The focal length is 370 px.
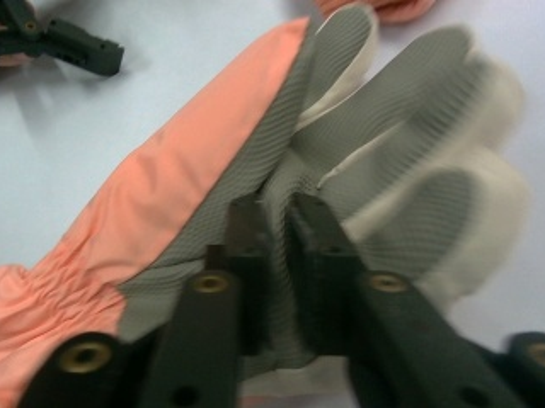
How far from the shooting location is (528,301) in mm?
133

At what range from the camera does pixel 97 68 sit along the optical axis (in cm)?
21.3

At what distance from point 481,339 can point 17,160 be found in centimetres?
25.6

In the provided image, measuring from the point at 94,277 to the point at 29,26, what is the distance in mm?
144

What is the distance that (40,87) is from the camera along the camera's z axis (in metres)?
0.241

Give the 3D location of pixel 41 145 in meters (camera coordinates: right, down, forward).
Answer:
(-0.144, -0.037, 0.218)

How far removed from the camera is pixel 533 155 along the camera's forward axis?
149 millimetres

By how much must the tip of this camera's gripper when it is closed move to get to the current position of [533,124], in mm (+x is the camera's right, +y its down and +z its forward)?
(104, -40, 42)

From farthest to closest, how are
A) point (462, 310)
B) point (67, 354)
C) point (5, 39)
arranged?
1. point (5, 39)
2. point (462, 310)
3. point (67, 354)

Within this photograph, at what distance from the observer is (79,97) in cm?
22.7

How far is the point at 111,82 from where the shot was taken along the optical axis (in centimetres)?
22.5

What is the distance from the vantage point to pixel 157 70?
0.220 m

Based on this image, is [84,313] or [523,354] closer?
[523,354]

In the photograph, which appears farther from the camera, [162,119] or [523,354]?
[162,119]

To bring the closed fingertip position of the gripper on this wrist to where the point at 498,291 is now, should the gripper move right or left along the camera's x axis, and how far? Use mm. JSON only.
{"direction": "right", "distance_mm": 80}

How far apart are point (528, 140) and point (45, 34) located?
24.1 cm

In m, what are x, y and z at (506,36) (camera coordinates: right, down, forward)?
(0.106, -0.076, 0.176)

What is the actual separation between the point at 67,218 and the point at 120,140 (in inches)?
2.05

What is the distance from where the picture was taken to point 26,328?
0.507ft

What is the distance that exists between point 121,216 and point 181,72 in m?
0.104

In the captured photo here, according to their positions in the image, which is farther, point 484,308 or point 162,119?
point 162,119

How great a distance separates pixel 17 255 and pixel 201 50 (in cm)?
15.6

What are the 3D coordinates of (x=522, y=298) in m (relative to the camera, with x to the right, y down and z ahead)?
(0.085, 0.033, 0.134)

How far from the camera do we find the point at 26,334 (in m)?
0.154

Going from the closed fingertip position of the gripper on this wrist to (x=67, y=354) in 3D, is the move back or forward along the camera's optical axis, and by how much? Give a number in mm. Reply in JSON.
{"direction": "back", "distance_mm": 59}

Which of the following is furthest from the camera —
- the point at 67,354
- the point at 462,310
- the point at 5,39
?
the point at 5,39

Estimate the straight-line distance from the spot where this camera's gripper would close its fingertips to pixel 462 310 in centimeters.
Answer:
7.0
